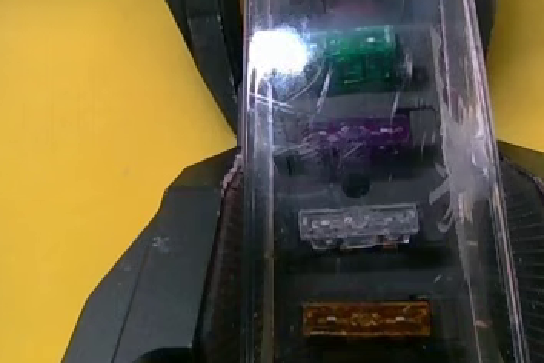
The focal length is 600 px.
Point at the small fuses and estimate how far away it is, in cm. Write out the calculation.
Position in the image: (361, 229)
Endpoints: (298, 232), (416, 223)
Size in the image = √((416 - 298)² + (232 - 223)²) = 118 px
Real size ≈ 1.7 cm
Distance from the camera = focal length · real size / size in the image = 600 · 1.7 / 118 = 8.6 cm
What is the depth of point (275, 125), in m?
0.094
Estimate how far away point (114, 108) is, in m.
0.139
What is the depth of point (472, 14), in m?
0.101
